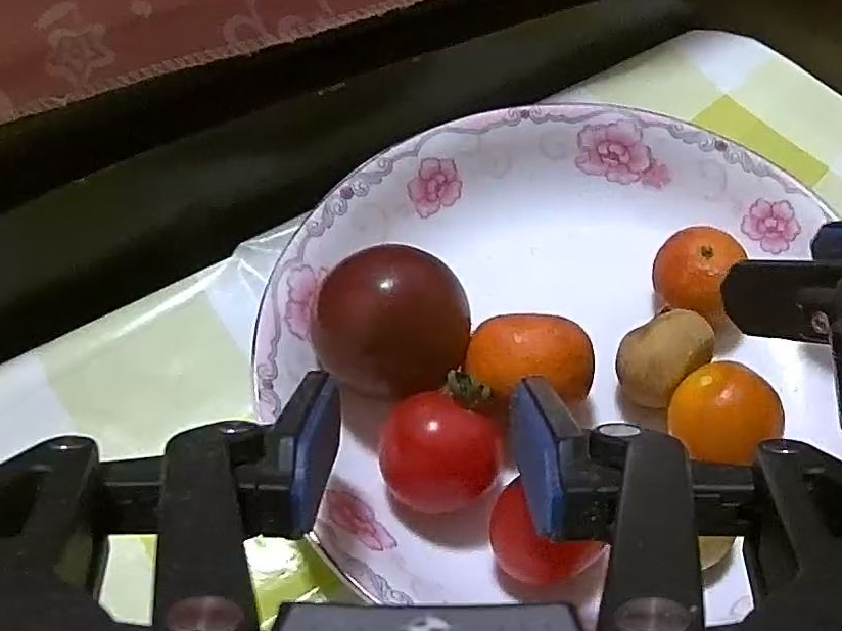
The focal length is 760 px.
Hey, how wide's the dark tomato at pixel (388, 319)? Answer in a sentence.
The dark tomato at pixel (388, 319) has a width of 4.0 cm.
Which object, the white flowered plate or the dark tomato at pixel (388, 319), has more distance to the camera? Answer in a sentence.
Between the white flowered plate and the dark tomato at pixel (388, 319), the greater distance from the camera belongs to the white flowered plate.
